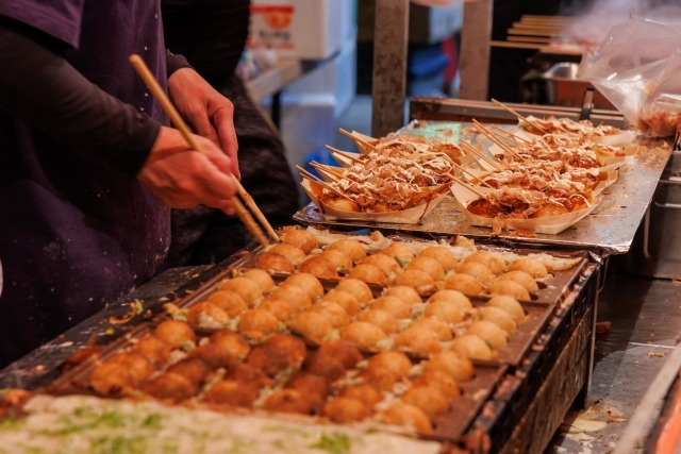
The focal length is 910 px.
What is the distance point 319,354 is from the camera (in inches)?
80.2

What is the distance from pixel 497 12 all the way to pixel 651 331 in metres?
5.57

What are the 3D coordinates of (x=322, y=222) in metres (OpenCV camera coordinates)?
(-0.06, -0.01, 3.21)

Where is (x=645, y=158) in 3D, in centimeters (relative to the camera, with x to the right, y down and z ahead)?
(134, -30, 402)

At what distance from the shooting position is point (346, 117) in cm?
1192

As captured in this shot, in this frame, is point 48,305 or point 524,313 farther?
point 48,305

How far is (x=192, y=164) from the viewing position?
232 centimetres

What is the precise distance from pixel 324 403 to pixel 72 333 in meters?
0.81

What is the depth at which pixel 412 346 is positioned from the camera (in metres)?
2.14

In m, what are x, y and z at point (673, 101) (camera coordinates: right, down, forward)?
(1.57, -0.59, 4.32)

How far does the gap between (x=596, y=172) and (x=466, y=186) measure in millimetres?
641

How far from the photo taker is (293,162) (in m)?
9.30

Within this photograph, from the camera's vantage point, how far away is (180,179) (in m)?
2.35

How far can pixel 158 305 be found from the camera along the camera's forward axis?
2.41 metres

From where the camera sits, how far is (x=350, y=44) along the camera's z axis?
11.1 m

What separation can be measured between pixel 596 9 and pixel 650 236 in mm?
4255

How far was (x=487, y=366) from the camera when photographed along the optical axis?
2.06 meters

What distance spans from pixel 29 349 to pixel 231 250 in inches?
74.8

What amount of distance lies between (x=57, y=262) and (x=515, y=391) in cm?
153

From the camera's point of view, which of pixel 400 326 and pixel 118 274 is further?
pixel 118 274

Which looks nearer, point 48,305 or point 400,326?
point 400,326

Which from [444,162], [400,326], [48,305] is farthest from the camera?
[444,162]

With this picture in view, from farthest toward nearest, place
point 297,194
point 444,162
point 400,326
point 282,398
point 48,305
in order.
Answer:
point 297,194 → point 444,162 → point 48,305 → point 400,326 → point 282,398
